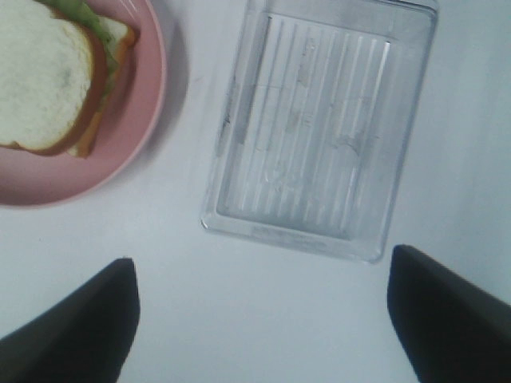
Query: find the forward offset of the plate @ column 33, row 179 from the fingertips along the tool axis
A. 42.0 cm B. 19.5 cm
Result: B.
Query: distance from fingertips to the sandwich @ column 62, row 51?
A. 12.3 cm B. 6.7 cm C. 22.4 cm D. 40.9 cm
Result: C.
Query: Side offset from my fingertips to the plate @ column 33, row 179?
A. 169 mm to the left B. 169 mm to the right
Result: A.
